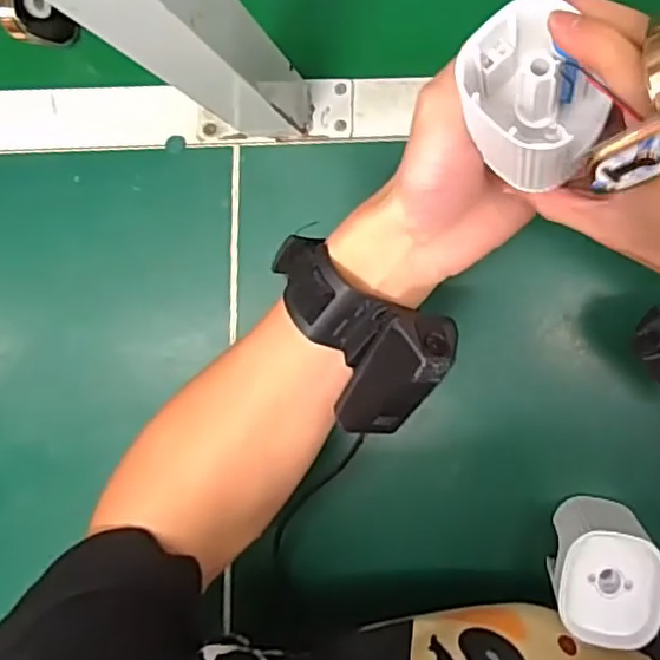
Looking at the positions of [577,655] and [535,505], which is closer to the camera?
[577,655]

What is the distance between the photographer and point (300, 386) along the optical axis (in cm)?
36.4

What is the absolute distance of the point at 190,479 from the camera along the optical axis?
38.3 centimetres

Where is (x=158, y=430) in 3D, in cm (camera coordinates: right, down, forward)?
(-7.6, 4.1, 38.9)

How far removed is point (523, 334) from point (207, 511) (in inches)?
8.39

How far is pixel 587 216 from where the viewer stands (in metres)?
0.282

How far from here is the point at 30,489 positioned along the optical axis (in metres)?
0.509

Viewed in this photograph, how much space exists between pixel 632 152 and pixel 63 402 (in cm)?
39.8

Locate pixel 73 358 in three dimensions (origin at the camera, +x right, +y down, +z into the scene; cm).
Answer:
(-15.1, 0.7, 50.1)

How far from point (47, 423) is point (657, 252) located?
0.389 meters

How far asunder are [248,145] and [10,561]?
0.932ft

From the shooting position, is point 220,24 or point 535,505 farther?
point 535,505

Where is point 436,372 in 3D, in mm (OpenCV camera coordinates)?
(48, 15, 302)

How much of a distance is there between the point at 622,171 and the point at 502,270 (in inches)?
9.50

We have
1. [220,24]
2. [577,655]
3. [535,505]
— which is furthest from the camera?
[535,505]

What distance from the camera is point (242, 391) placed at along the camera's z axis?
370mm

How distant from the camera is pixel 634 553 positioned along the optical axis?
1.234ft

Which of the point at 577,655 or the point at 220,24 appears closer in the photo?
the point at 220,24

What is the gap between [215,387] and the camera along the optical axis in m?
0.377

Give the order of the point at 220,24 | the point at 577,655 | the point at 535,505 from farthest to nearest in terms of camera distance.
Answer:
the point at 535,505 → the point at 577,655 → the point at 220,24

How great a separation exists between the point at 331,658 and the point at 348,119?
293 millimetres

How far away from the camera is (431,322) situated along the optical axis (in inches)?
12.26

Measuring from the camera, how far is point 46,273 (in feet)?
1.627
